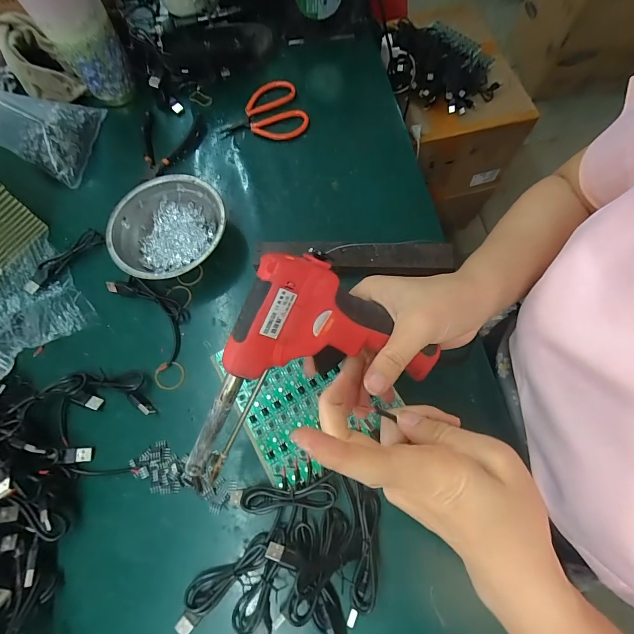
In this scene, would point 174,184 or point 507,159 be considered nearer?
point 174,184

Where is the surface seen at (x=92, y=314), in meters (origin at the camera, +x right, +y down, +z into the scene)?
(-0.237, -0.002, 0.362)

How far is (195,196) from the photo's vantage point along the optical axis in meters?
0.398

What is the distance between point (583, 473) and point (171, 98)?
1.897 ft

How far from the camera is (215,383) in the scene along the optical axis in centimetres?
34.6

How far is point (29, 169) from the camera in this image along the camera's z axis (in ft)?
1.479

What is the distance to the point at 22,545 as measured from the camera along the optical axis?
0.291 meters

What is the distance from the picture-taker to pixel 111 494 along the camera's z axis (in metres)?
0.318

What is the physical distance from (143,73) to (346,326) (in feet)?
1.538

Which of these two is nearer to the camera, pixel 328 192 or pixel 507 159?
pixel 328 192

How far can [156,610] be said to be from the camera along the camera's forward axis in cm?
28.6

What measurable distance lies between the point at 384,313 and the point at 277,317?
3.07 inches

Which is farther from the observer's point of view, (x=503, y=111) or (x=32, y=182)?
(x=503, y=111)

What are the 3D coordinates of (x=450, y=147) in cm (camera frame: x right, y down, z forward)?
(31.3, -39.8, 82.6)

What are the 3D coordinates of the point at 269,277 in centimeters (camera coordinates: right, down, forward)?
(-2.9, -2.4, 20.9)

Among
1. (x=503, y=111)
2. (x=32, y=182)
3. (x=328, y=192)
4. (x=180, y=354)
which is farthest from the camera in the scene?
(x=503, y=111)

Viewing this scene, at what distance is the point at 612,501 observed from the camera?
0.200m

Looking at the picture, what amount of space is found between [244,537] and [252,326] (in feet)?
0.680

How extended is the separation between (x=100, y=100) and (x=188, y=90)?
119 millimetres

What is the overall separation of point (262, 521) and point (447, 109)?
0.900 meters

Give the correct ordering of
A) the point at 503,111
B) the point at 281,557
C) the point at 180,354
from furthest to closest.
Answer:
the point at 503,111 > the point at 180,354 > the point at 281,557

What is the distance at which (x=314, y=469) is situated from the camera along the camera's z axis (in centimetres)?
31.4

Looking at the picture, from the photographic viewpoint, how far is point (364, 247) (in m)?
0.366
